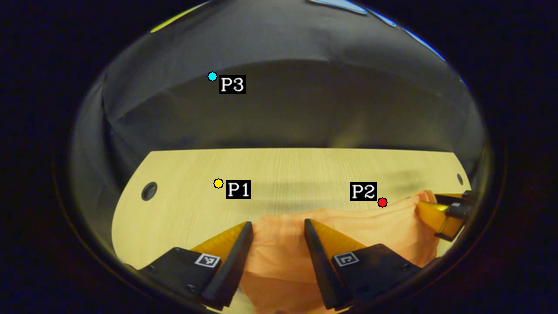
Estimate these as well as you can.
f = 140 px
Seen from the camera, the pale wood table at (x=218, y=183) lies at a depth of 28.0 cm.
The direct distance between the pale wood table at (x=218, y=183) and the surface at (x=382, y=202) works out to 34.5 cm.
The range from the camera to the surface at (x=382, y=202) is 20.7 cm.
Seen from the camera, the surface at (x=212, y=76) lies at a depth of 19.5 cm.
